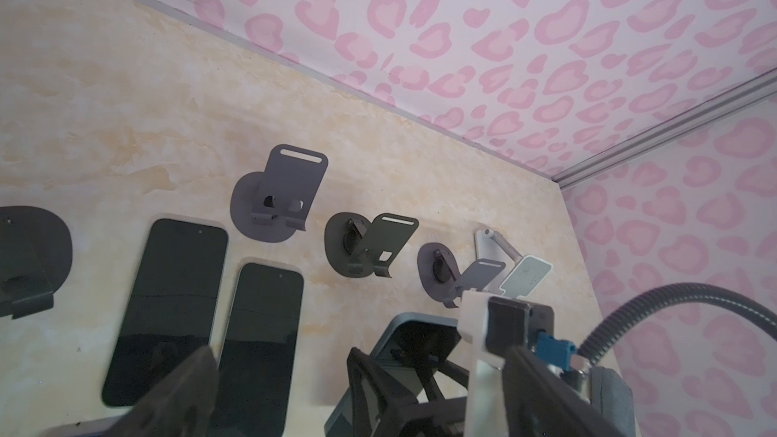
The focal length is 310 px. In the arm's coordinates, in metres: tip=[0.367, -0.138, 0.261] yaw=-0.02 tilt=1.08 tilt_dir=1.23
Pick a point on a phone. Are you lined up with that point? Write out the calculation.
Phone: pixel (173, 301)
Going straight down, the gripper lands at: (214, 378)
Offset right in the image: about -0.048 m
Offset up in the image: about 0.058 m
Image right, in the arm's axes = (cos(yaw), sin(yaw)) = (cos(-0.02), sin(-0.02)) = (1.000, -0.020)
Image up, in the arm's axes = (-sin(yaw), cos(yaw)) = (0.020, 1.000)
Move = offset right * image right + offset up * image up = -0.048 * (1.000, -0.020) + 0.058 * (0.020, 1.000) = (-0.047, 0.059) m
New position = tip + move = (0.367, -0.138) + (-0.047, 0.059) = (0.320, -0.079) m
Length of the move = sqrt((-0.047)^2 + 0.059^2) = 0.075 m
Lined up (within 0.02 m)? 0.075 >= 0.02, so no
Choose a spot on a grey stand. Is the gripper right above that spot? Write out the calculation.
Grey stand: pixel (271, 201)
Going straight down, the gripper lands at: (214, 378)
Offset right in the image: about 0.015 m
Offset up in the image: about 0.148 m
Image right, in the arm's axes = (cos(yaw), sin(yaw)) = (cos(-0.02), sin(-0.02)) = (1.000, -0.020)
Image up, in the arm's axes = (-sin(yaw), cos(yaw)) = (0.020, 1.000)
Move = offset right * image right + offset up * image up = 0.015 * (1.000, -0.020) + 0.148 * (0.020, 1.000) = (0.018, 0.148) m
New position = tip + move = (0.367, -0.138) + (0.018, 0.148) = (0.385, 0.010) m
Length of the move = sqrt(0.018^2 + 0.148^2) = 0.149 m
Lined up (within 0.02 m)? 0.149 >= 0.02, so no
